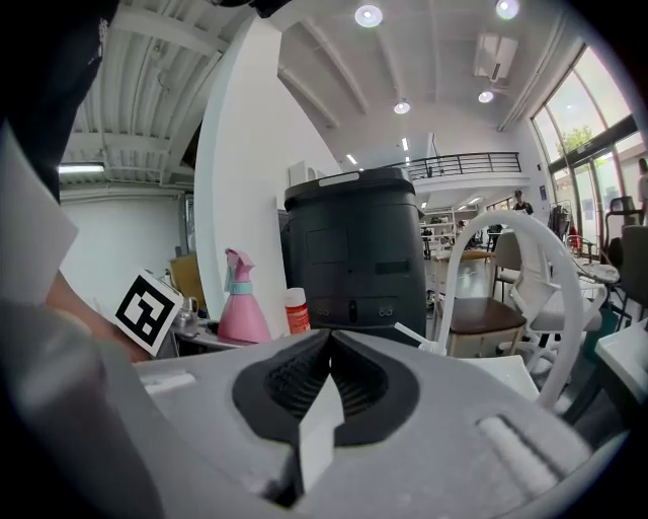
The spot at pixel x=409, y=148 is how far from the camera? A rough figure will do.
I'd estimate 446 centimeters.

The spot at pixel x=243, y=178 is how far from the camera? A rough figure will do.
I'd estimate 42 centimeters.

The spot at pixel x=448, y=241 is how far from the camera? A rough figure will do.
I'd estimate 427 centimeters.

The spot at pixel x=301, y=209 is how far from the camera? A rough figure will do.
I'd estimate 58 centimeters.

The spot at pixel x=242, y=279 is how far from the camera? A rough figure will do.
I'd estimate 18 centimeters.

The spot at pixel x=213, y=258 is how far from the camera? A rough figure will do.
I'd estimate 37 centimeters.

